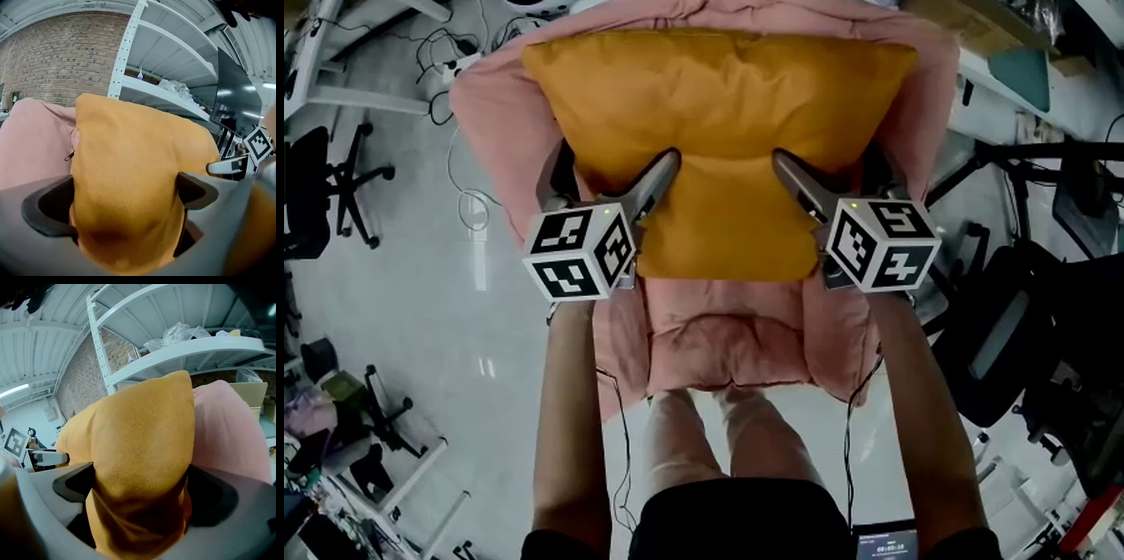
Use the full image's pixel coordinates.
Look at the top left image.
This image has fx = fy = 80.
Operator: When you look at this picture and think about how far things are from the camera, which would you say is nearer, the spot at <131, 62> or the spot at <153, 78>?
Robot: spot at <131, 62>
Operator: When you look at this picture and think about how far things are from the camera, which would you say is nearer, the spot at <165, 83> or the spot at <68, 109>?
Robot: spot at <68, 109>
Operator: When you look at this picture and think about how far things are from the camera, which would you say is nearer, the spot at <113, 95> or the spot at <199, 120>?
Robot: spot at <113, 95>
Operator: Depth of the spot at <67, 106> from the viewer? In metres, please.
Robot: 0.727
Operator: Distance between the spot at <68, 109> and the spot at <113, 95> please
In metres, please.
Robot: 0.231
